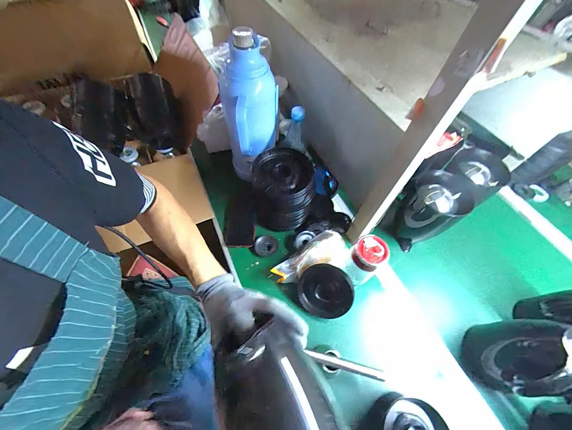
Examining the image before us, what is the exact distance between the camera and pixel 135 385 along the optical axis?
382 mm

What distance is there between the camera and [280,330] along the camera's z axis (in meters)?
0.288

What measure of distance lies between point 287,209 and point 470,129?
0.825 metres

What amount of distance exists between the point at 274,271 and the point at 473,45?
0.481m

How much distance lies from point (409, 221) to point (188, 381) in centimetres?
60.1

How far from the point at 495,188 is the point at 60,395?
845 millimetres

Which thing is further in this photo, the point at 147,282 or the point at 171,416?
the point at 147,282

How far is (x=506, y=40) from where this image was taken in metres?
0.251

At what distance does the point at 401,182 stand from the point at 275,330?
0.336 metres

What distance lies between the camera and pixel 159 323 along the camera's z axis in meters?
0.439

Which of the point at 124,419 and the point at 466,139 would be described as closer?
the point at 124,419

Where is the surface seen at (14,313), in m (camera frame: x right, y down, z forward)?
(-0.223, 0.081, 0.198)

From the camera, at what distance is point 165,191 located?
1.357ft

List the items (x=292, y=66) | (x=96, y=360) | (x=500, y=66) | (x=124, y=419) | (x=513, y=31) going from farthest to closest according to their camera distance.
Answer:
(x=292, y=66), (x=500, y=66), (x=124, y=419), (x=96, y=360), (x=513, y=31)

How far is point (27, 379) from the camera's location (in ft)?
0.621

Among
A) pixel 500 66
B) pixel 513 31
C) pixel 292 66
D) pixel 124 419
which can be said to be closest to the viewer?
pixel 513 31

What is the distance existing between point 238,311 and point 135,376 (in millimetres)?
233

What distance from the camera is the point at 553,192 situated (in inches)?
31.86

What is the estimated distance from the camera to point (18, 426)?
21.1 cm

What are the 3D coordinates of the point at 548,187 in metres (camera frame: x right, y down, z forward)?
(0.917, -0.098, 0.844)

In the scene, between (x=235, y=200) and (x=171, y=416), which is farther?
(x=235, y=200)

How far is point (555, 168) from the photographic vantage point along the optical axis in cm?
77.0

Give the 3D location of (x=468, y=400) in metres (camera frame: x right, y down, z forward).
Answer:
(0.367, 0.373, 0.486)
